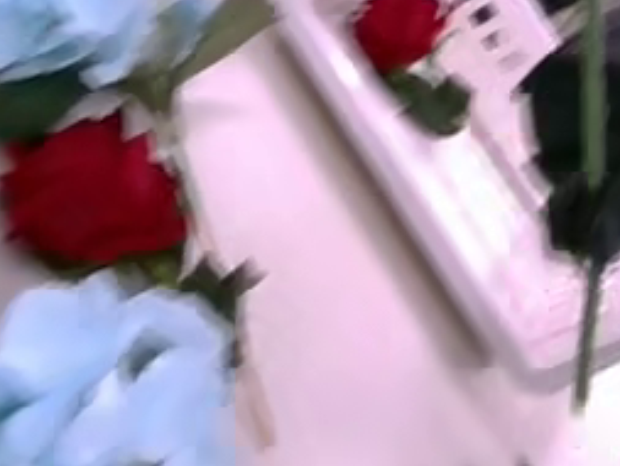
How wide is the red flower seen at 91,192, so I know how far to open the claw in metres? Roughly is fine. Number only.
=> 0.08
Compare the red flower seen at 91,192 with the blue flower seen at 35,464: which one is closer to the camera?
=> blue flower
